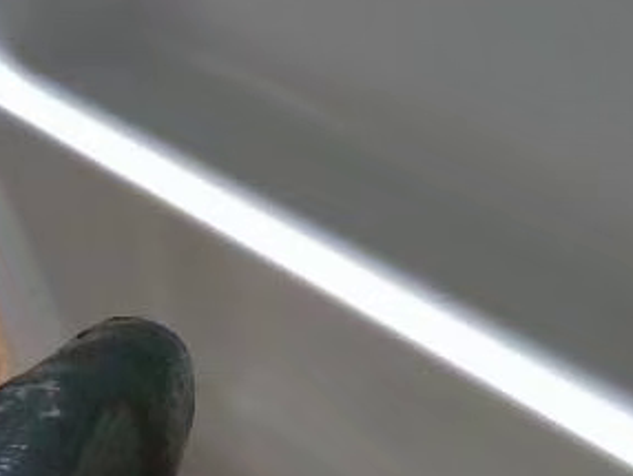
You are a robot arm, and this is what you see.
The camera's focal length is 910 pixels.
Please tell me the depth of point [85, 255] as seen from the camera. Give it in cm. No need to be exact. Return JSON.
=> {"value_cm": 43}
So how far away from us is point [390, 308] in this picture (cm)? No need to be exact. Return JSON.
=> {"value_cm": 30}
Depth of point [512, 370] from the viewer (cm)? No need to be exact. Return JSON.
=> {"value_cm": 28}
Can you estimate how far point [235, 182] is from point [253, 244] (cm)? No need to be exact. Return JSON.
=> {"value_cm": 3}
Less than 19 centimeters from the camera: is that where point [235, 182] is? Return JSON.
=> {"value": false}
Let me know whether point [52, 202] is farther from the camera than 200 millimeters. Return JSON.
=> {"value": true}
